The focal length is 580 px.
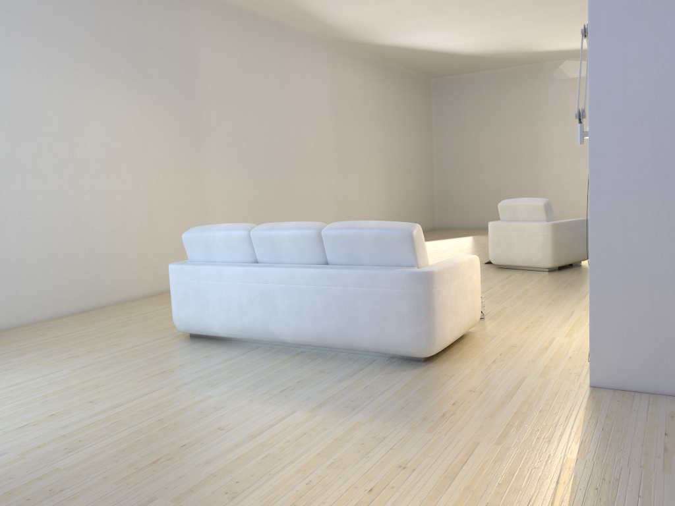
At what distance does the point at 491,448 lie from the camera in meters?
2.34

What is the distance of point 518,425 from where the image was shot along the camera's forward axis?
254cm

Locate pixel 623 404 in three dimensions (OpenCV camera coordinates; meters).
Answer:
(1.33, 0.71, 2.72)

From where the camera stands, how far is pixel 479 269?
13.4 feet

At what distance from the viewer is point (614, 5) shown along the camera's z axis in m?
2.72

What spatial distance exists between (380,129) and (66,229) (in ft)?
23.6

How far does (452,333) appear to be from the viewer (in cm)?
361

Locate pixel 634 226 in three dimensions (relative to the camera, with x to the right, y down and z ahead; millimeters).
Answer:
(1417, -124, 2789)

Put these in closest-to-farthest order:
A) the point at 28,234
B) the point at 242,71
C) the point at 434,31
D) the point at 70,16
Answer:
the point at 28,234 → the point at 70,16 → the point at 242,71 → the point at 434,31

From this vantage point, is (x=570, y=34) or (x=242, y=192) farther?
(x=570, y=34)

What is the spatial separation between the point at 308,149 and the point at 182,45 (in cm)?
287

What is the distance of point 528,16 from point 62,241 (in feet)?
24.5

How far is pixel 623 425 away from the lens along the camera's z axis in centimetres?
249

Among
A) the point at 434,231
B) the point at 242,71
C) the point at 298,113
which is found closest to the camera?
the point at 242,71

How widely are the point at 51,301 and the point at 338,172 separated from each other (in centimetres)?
567

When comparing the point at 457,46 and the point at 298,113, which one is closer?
the point at 298,113

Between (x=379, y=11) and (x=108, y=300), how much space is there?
18.0 feet

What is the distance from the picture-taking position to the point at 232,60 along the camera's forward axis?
25.0 feet

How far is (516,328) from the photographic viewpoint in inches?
167

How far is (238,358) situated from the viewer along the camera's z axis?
3821 mm

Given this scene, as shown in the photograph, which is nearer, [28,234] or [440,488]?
[440,488]

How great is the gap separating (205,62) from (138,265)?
2.67m

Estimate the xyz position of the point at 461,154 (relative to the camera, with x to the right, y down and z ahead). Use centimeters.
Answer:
(292, -231, 1372)
